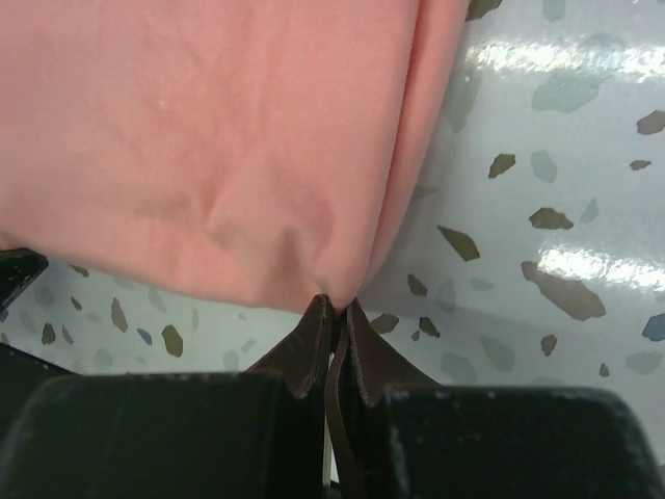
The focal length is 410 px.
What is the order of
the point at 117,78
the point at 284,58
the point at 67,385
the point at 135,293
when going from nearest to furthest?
the point at 67,385 < the point at 284,58 < the point at 117,78 < the point at 135,293

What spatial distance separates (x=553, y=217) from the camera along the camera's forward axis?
13.9cm

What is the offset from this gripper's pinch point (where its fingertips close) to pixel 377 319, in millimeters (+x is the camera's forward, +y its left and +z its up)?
(25, -17, -9)

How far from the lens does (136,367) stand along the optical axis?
0.797 feet

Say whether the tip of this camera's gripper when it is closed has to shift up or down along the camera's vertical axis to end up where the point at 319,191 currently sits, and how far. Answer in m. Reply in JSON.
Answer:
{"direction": "up", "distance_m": 0.041}

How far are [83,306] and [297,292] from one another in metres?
0.166

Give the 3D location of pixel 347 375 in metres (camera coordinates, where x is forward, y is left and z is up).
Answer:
(0.077, -0.001, -0.023)

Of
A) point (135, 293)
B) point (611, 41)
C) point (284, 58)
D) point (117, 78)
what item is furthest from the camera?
point (135, 293)

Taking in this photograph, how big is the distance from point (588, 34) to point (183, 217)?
0.158 m

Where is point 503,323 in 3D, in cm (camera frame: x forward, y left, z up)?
(15.4, -6.1, -2.6)

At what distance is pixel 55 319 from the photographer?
26.2 centimetres

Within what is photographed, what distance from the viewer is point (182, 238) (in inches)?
6.85

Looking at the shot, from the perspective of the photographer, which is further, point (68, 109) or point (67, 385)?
point (68, 109)

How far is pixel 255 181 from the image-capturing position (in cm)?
15.6

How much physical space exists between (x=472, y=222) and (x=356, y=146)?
0.051 m

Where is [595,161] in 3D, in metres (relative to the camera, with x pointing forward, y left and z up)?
(0.130, -0.082, 0.030)

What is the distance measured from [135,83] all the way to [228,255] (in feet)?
0.270

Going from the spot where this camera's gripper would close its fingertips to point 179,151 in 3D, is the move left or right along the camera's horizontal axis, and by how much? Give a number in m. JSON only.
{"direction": "left", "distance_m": 0.065}

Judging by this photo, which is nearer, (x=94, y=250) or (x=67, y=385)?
(x=67, y=385)

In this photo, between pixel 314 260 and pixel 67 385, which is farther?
pixel 314 260

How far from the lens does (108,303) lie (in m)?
0.238

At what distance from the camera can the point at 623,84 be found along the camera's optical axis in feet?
0.401

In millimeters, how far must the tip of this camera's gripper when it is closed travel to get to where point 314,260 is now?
18

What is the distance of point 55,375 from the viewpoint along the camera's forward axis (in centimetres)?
27.4

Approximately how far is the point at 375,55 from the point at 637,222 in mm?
100

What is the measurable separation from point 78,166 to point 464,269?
173mm

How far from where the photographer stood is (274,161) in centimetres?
15.4
